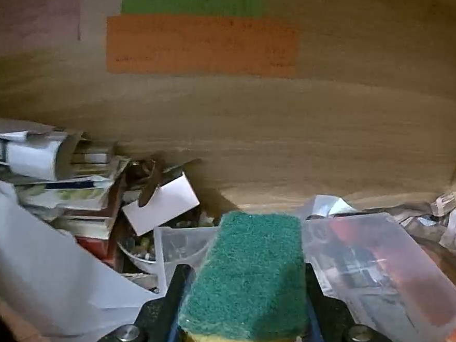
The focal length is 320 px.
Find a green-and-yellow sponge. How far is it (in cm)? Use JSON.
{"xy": [244, 308], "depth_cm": 8.9}
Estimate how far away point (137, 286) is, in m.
0.29
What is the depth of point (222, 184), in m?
0.40
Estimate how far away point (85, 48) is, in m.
0.28
